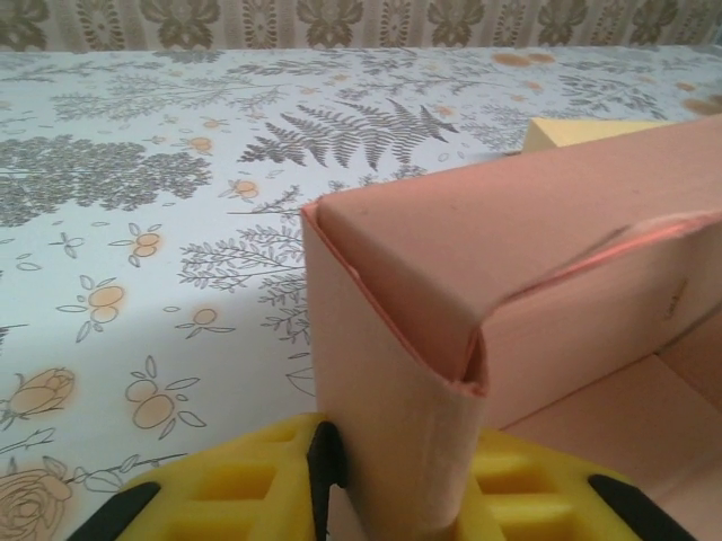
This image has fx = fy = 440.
point (344, 82) vs point (123, 446), which is further away
The farther one is point (344, 82).

Please estimate how far point (123, 446) lies from point (568, 405). (Unit: cm)
15.1 cm or so.

What's the range from the camera to point (568, 405) in cm?
It's roughly 15.7 cm from the lens.

Figure out the depth difference between point (511, 19) and the closer point (686, 397)
(Unit: cm)
33.6 cm behind.

